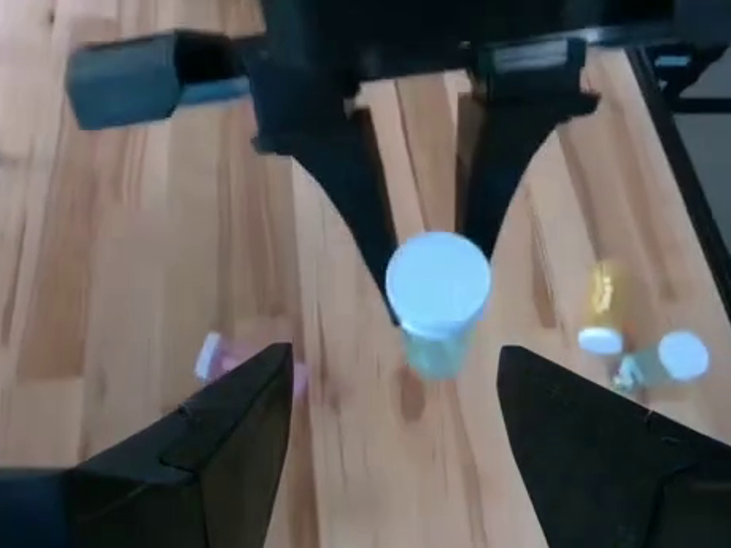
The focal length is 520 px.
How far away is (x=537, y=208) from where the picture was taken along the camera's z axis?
1.331ft

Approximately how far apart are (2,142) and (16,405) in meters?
0.19

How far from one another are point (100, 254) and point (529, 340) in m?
0.30

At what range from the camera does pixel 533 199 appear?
40.9 cm

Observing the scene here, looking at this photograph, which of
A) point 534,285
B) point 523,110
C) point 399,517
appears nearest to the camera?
point 523,110

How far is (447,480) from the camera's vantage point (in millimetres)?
315

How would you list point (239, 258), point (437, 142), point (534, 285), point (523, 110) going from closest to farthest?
point (523, 110), point (239, 258), point (534, 285), point (437, 142)

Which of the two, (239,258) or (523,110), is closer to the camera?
(523,110)

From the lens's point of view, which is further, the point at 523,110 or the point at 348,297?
the point at 348,297

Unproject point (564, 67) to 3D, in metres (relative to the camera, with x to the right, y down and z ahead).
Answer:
(0.054, -0.056, 0.140)

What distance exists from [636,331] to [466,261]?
0.31 m

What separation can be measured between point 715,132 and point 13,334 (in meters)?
2.03

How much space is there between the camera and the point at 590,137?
17.49 inches

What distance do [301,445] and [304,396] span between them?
3.0cm

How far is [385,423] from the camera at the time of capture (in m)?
0.32

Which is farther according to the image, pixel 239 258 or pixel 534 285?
pixel 534 285

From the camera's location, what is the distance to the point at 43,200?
0.35 m

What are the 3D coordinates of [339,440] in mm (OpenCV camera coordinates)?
(-16, 102, 314)

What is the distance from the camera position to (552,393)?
0.08m

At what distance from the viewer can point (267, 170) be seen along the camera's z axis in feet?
1.26

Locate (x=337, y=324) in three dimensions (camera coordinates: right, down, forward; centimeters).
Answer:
(-1.9, 3.4, 34.4)

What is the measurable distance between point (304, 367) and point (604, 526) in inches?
10.51

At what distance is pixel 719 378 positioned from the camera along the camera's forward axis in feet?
1.21
